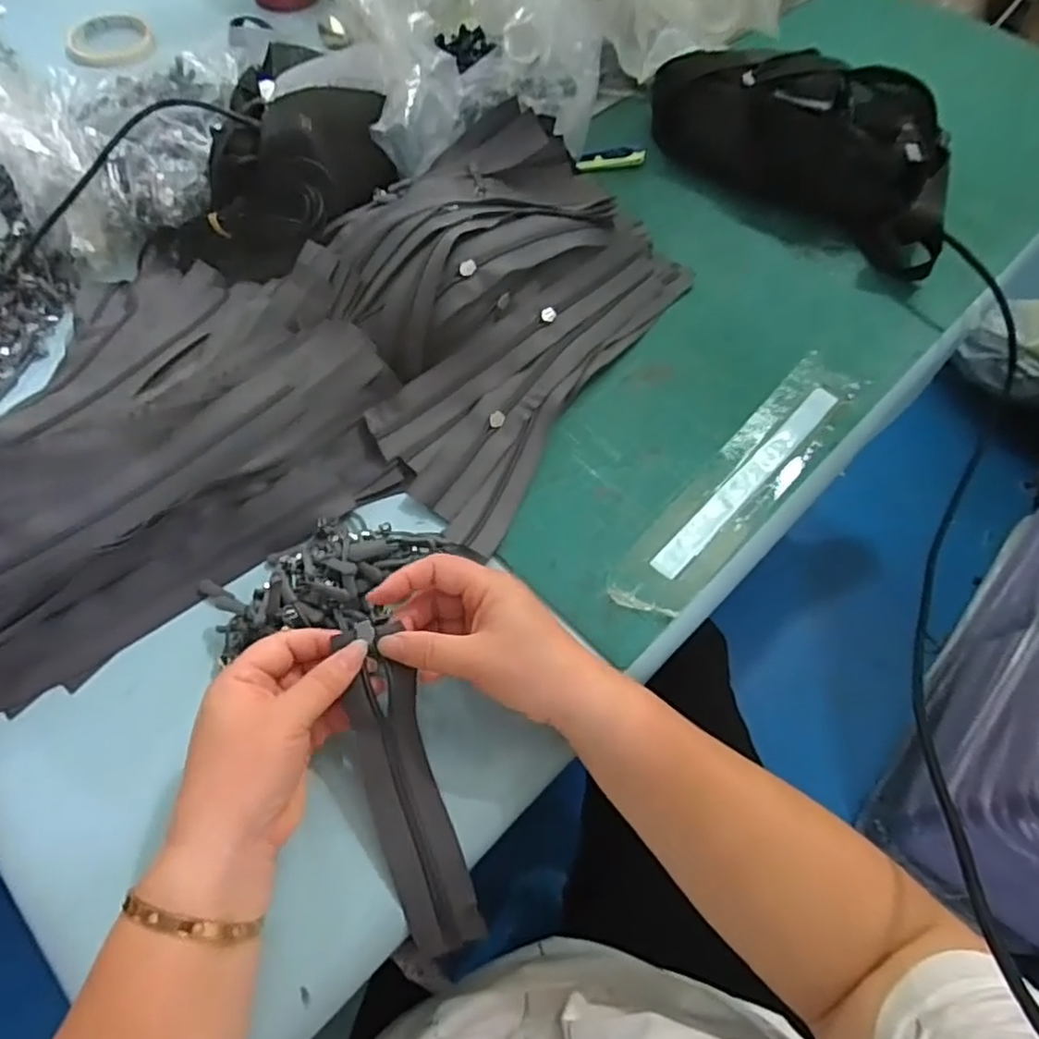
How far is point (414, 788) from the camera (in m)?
0.362
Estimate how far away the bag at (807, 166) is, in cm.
60.9
